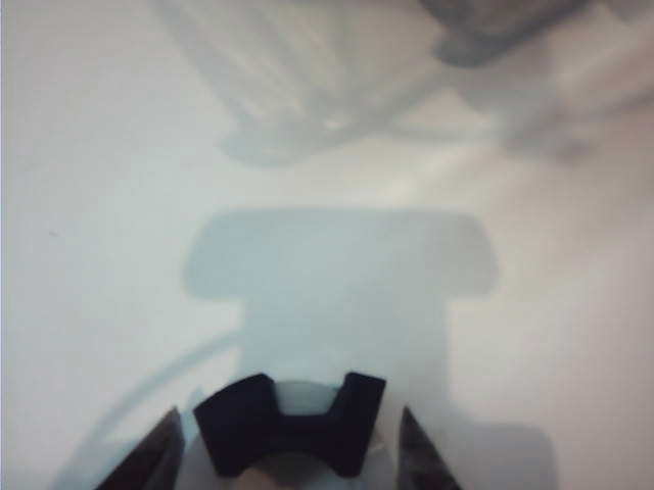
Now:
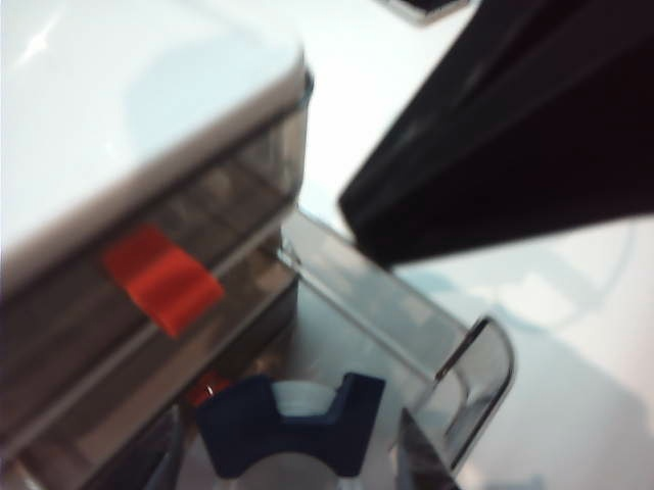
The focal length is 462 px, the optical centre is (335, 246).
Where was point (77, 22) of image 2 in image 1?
out of view
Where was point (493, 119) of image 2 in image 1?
moved
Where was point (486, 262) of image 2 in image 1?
out of view
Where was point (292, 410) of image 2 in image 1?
moved
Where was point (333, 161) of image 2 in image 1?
out of view
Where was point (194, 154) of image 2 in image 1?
out of view
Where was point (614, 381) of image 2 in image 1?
out of view
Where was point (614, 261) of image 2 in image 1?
out of view
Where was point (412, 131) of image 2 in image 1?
moved
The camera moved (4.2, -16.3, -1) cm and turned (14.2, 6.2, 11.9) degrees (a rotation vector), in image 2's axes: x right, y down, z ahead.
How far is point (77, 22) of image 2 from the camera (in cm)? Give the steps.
In image 1: out of view, so can't triangulate
Depth by eye ≈ 11.5 cm
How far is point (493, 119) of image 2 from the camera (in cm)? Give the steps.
In image 1: it moved, so can't triangulate
Depth by eye ≈ 5.6 cm
